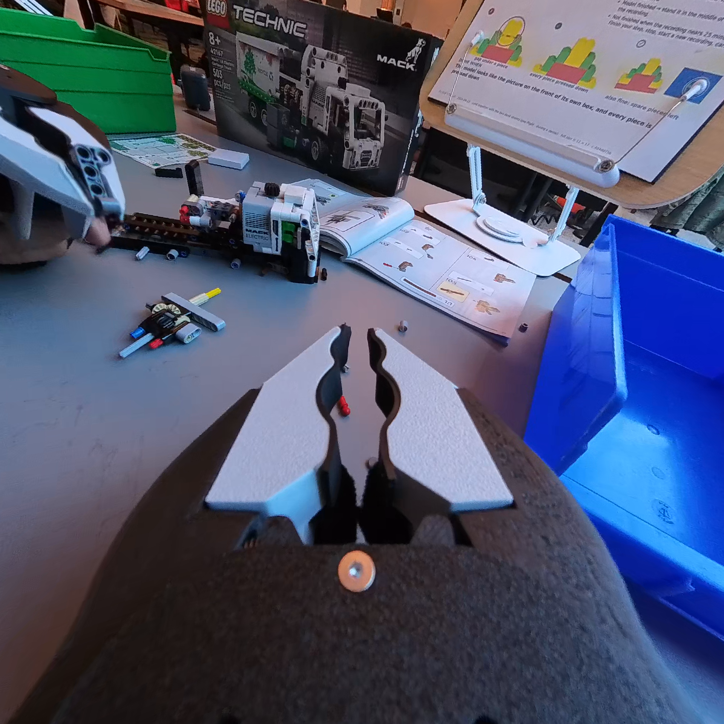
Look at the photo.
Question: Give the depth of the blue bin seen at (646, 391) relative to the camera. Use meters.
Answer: Maybe 0.282m.

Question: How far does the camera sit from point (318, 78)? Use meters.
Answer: I'd estimate 0.447m.

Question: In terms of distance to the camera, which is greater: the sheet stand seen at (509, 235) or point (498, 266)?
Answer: The sheet stand seen at (509, 235) is the farther one.

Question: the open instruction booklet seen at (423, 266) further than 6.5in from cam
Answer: yes

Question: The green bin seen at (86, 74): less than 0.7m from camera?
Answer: yes

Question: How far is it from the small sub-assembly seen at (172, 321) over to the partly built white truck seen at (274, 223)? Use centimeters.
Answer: Just about 11.4cm.

